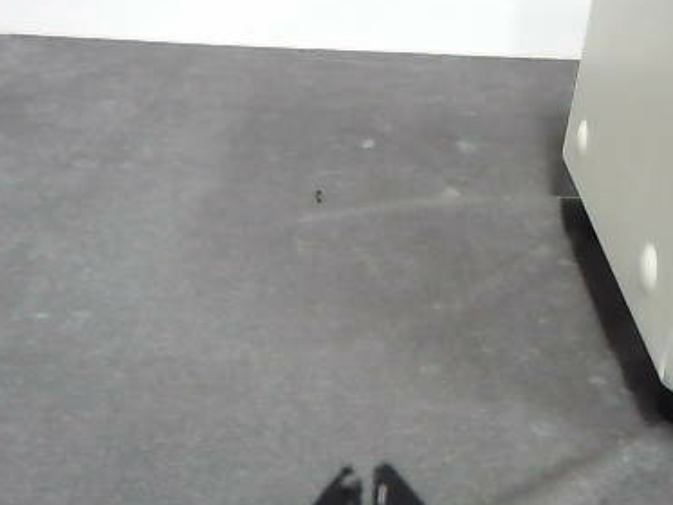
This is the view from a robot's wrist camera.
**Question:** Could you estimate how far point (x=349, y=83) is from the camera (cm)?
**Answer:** 61.7

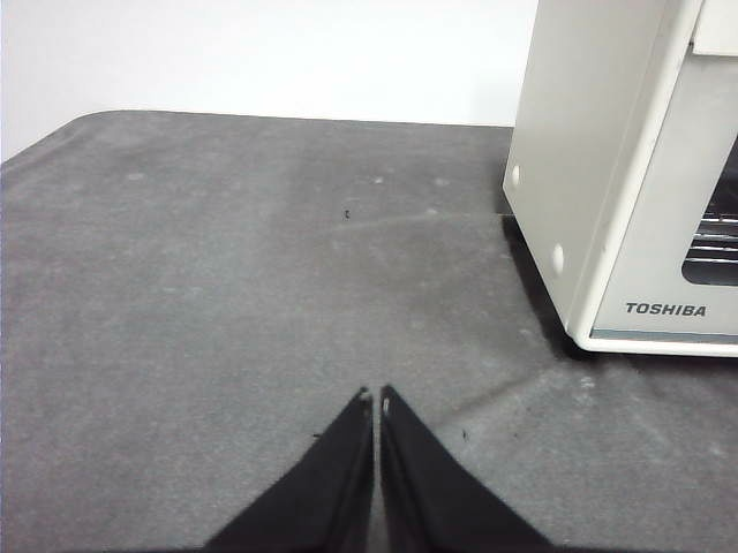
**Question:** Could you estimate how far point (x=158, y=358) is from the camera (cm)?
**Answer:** 29.5

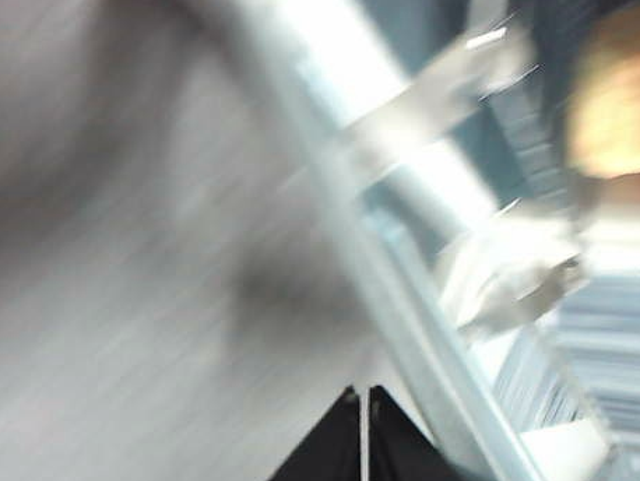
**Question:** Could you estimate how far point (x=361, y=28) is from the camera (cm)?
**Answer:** 16.5

